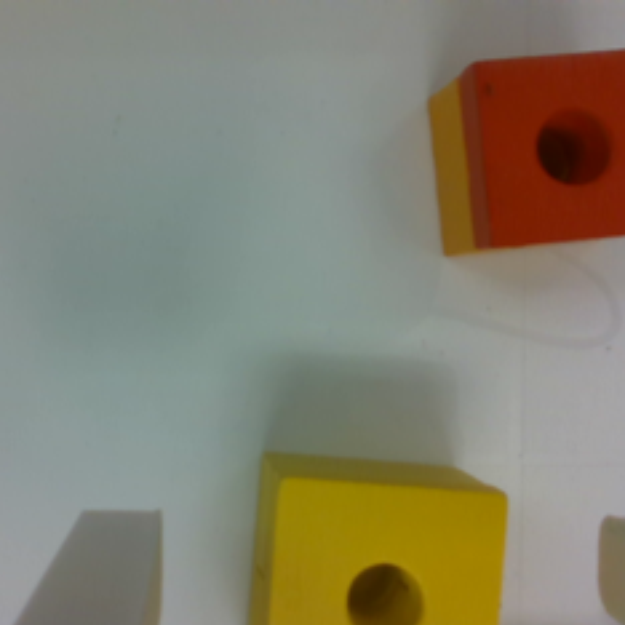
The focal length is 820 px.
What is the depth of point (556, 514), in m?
0.205
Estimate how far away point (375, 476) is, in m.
0.183
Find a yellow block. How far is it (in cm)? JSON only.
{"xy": [444, 105], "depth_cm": 19.2}
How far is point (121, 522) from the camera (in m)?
0.130
